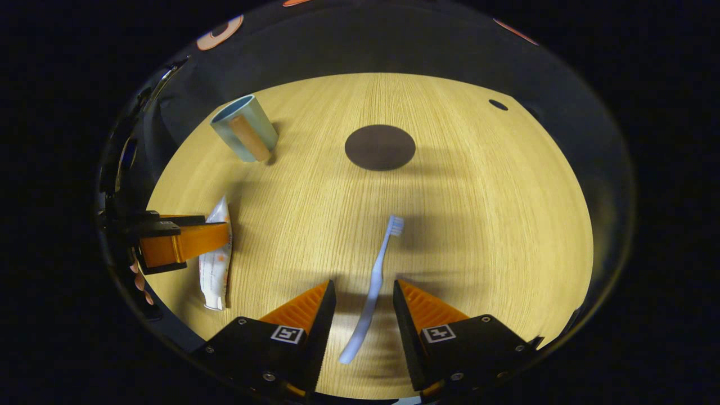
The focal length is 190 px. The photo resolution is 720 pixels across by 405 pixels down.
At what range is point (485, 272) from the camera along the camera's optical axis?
15.2 centimetres

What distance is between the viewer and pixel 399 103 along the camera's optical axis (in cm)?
28.3

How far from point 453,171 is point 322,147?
0.183 m

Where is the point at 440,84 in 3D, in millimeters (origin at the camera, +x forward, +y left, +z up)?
(321, -202, 356)

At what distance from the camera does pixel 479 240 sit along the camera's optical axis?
168 millimetres

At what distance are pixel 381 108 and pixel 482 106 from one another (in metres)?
0.247

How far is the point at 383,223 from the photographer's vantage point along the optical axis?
0.615ft

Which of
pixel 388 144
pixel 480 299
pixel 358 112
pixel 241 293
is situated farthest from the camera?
pixel 358 112

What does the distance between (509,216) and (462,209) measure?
0.077 m

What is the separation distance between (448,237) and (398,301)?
9.7 cm

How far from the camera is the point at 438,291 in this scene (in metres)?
0.152

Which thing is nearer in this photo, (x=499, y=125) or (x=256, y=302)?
(x=256, y=302)

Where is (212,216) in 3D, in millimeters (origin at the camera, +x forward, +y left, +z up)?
(192, 211, -14)

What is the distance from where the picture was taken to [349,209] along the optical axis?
197mm

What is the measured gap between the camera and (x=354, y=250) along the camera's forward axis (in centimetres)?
17.8

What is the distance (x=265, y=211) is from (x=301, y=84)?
44.7 cm

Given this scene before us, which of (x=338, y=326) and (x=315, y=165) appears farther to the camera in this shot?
(x=315, y=165)

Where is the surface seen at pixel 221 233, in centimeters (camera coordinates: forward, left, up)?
(16.4, 16.6, -3.4)

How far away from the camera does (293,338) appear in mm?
61

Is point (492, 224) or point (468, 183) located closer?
point (492, 224)

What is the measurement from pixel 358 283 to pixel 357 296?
0.61 inches

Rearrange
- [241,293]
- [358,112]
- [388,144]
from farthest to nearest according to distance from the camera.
1. [358,112]
2. [388,144]
3. [241,293]

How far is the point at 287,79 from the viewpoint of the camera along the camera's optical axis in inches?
15.72
